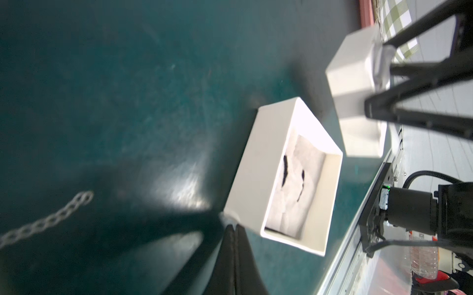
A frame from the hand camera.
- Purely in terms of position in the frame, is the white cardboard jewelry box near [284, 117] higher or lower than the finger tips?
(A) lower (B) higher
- B
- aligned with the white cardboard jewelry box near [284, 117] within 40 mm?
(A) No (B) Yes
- A
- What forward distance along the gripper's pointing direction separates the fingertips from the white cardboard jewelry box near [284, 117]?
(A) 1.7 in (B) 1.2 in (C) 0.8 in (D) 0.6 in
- B
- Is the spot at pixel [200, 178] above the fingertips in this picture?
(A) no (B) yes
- B
